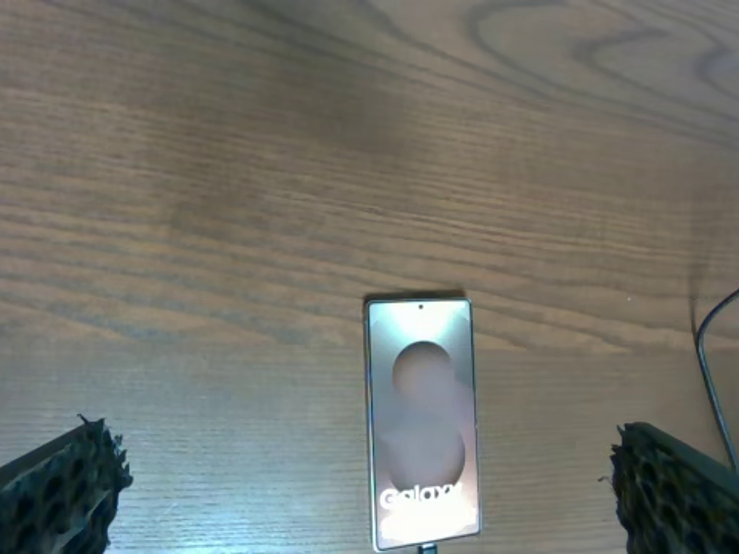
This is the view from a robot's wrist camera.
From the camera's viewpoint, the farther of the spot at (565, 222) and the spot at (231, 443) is the spot at (565, 222).
